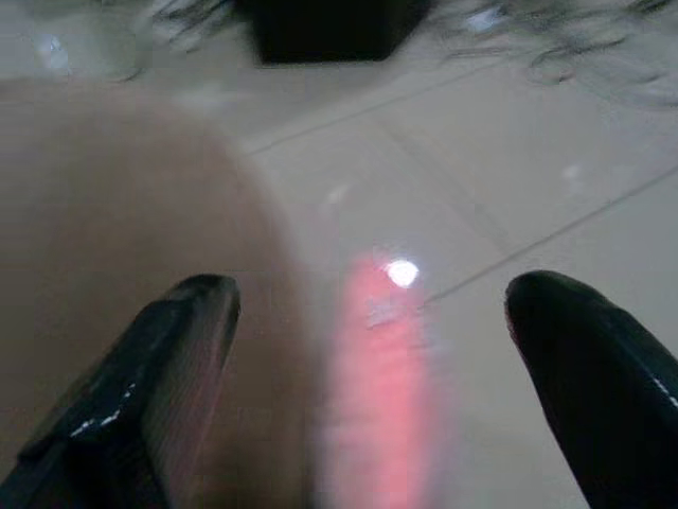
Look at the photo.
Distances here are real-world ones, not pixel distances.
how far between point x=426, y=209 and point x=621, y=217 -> 40.4 centimeters
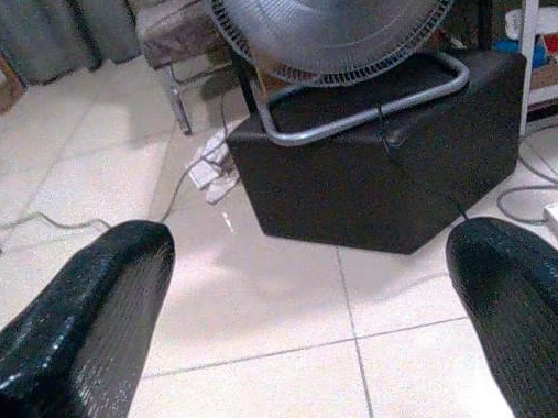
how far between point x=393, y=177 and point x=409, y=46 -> 24.0 centimeters
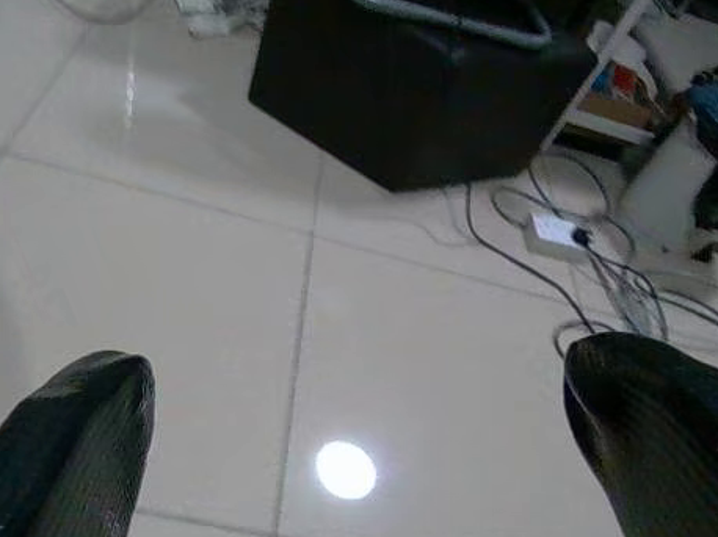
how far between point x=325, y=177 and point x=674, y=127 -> 83.0 centimeters
